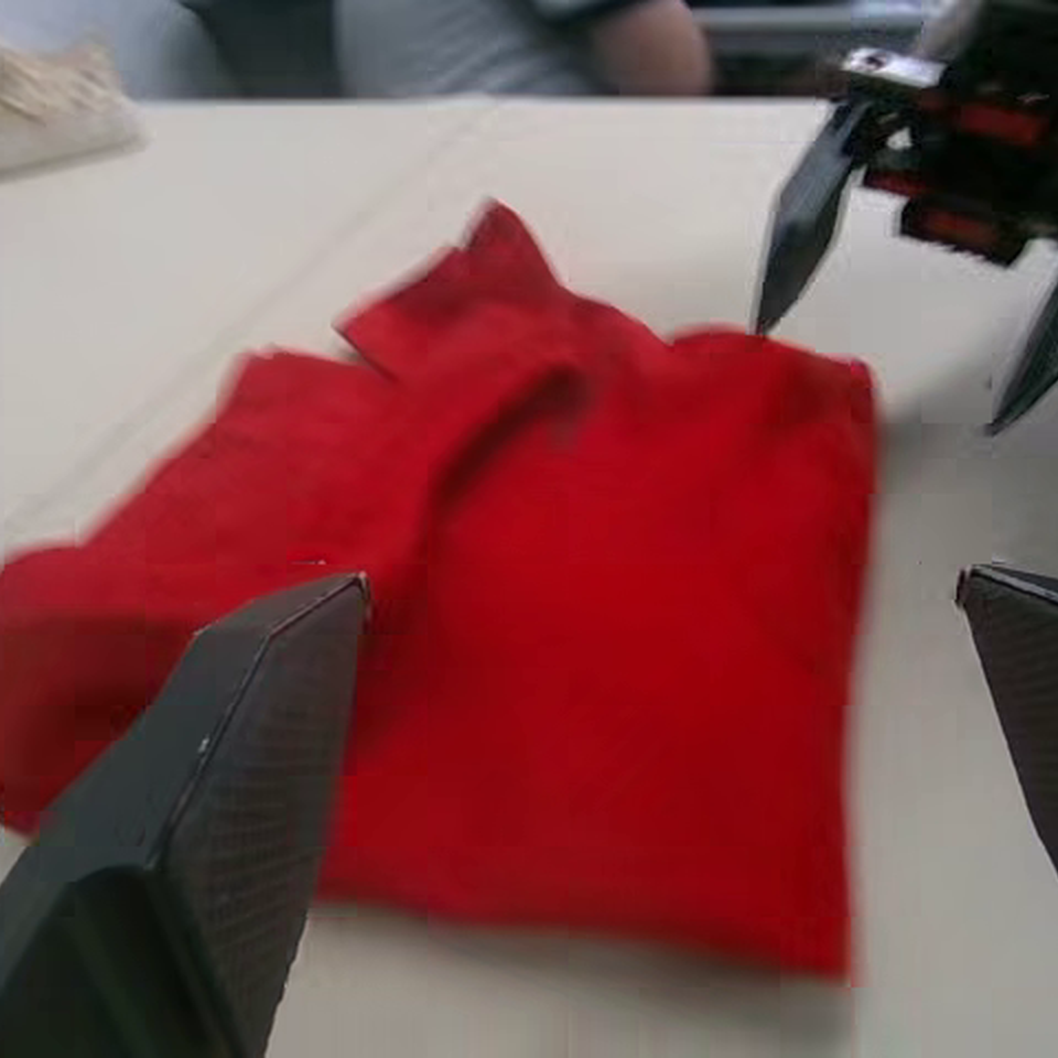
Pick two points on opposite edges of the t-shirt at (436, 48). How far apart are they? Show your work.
True size ≈ 25.8 cm
Edges: (338, 48), (587, 48)
Apparent size = 587 - 338 = 249 px
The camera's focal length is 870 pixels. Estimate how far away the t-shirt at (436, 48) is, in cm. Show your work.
Depth = focal length × true size / apparent size = 870 × 25.8 / 249 = 90.1 cm
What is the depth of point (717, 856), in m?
0.159
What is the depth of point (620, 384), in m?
0.294
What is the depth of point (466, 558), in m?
0.234
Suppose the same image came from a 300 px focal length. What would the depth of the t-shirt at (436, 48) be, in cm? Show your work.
Depth = focal length × true size / apparent size = 300 × 25.8 / 249 = 31.1 cm
